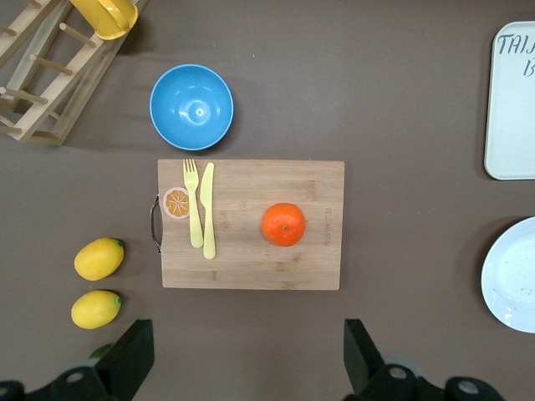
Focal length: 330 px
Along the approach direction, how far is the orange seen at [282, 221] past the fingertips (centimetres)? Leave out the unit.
36.1

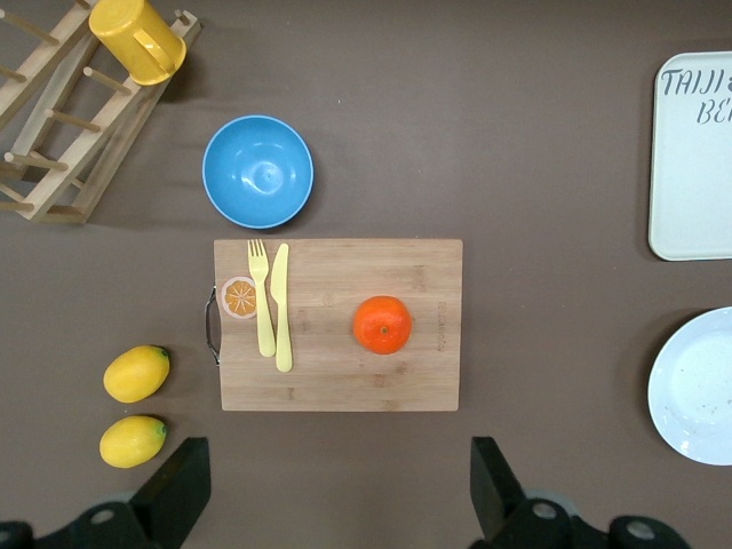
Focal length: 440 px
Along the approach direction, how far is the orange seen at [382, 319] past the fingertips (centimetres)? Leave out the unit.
37.4

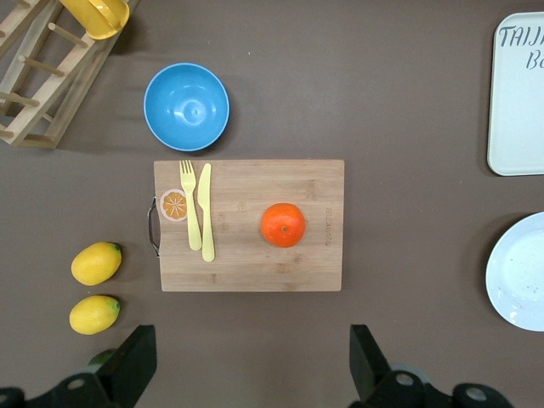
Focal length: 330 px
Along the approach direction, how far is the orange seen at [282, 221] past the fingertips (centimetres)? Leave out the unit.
36.1

